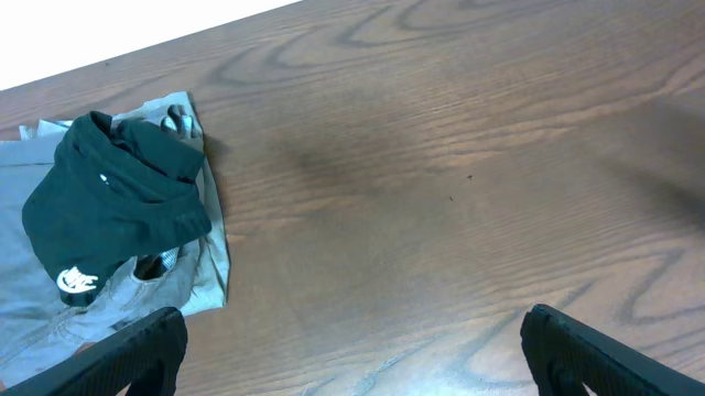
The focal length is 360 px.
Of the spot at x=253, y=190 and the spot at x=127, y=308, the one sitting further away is the spot at x=253, y=190.
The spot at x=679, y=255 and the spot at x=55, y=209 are 67.5 centimetres apart.
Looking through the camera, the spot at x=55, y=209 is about 35.8 centimetres away.
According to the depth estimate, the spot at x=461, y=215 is 43.5 centimetres from the camera.
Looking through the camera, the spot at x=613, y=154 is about 44.7 centimetres away.
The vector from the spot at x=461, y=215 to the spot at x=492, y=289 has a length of 9.3 centimetres.
